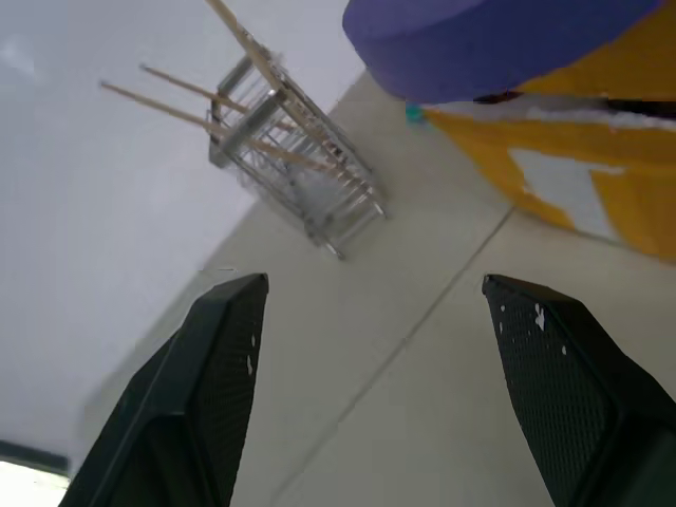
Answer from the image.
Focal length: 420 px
Query: If I'm looking through this camera, how far away is the point at (381, 369)? Roughly is fine. Say it as you would aloud.
Result: two hundred ninety-seven millimetres
Query: The point at (596, 128) — depth? Roughly is fine. Say it as you would aloud.
Result: one hundred fifty-five millimetres
Query: Taking the point at (202, 344) as the closer one, how much farther is the point at (540, 164)? Roughly is fine. Say it as you would aloud.
Result: one hundred forty millimetres
